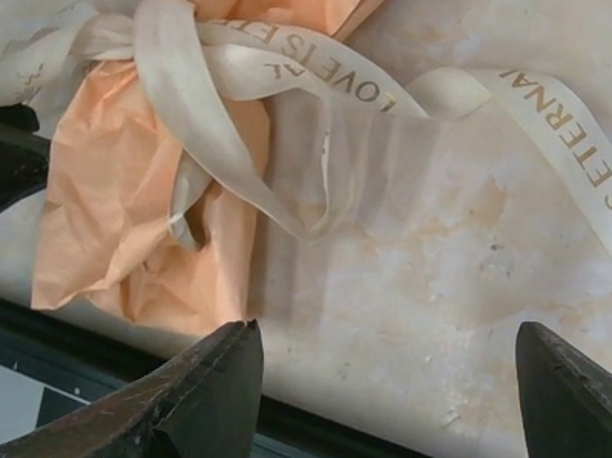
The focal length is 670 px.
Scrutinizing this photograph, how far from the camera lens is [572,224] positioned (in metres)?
0.243

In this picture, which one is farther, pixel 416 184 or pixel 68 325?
pixel 68 325

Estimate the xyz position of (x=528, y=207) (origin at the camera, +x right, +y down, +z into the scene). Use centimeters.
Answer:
(8.7, -0.8, 25.1)

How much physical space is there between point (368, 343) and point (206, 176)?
9.5cm

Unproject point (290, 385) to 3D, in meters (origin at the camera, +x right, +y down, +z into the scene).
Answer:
(-0.006, 0.069, 0.293)

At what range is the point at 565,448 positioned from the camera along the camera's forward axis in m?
0.101

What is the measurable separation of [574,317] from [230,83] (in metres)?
0.156

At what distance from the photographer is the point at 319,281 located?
0.949ft

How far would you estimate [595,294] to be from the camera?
239 millimetres

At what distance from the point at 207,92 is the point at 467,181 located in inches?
4.13

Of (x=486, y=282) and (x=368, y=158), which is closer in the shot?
(x=486, y=282)

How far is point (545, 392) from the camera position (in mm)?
115

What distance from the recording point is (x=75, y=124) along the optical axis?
29.8 centimetres

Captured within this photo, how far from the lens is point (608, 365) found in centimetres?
23.6

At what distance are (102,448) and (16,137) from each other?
0.236 meters

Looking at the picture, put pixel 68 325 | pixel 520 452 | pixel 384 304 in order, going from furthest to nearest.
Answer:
pixel 68 325
pixel 384 304
pixel 520 452

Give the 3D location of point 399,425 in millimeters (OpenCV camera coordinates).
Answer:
(39, 81, 271)

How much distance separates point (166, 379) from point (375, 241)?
17.8 cm

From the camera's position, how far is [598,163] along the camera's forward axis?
0.787 feet

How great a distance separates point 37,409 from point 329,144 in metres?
0.171

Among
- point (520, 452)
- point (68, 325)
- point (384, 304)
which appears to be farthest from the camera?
point (68, 325)

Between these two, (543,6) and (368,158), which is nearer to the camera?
(543,6)

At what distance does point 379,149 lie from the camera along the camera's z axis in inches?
11.00
